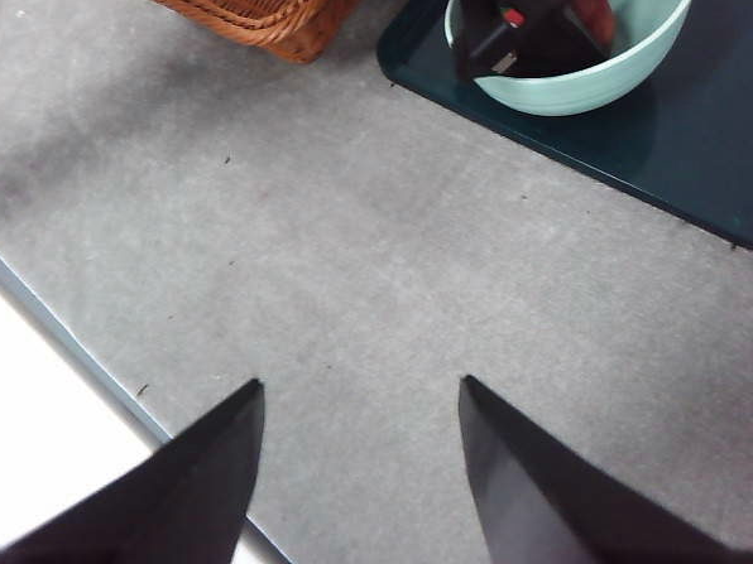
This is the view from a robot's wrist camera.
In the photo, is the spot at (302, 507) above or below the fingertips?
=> below
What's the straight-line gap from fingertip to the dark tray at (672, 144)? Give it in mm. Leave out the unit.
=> 260
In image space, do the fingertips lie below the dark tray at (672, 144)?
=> yes
